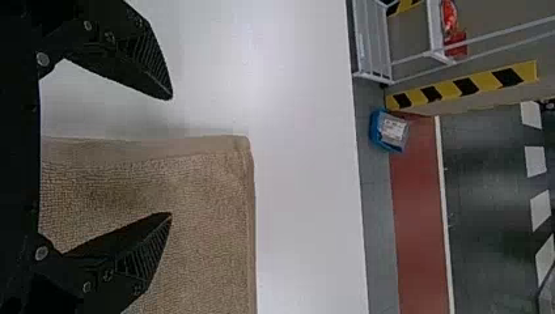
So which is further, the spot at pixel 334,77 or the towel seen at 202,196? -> The spot at pixel 334,77.
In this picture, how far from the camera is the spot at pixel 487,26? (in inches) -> 59.2 inches.
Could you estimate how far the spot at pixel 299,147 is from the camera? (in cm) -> 30.9 centimetres.
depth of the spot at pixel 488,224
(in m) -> 3.370 metres.
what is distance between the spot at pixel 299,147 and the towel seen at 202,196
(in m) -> 0.121 metres.
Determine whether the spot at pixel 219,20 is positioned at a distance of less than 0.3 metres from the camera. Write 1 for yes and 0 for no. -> 1
